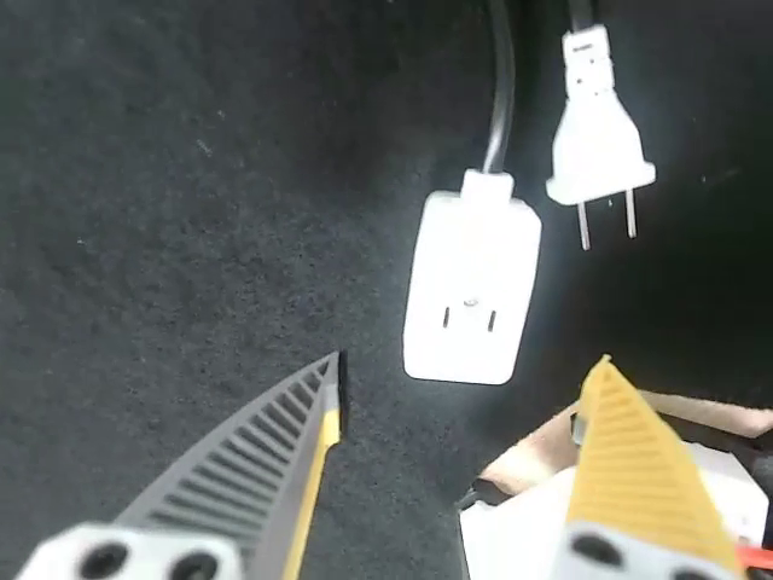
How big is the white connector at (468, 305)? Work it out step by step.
True size ≈ 5.7 cm
Opposite edges: (458, 381), (487, 174)
Size in the image = √((487 − 458)² + (381 − 174)²) = 209 px
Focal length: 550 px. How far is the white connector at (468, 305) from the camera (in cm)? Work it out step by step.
Distance from the camera = focal length × true size / size in the image = 550 × 5.7 / 209 = 15.0 cm
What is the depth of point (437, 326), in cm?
14.8
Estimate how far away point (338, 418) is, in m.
0.11
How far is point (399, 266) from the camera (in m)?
0.16
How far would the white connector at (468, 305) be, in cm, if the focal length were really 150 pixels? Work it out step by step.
Distance from the camera = focal length × true size / size in the image = 150 × 5.7 / 209 = 4.1 cm
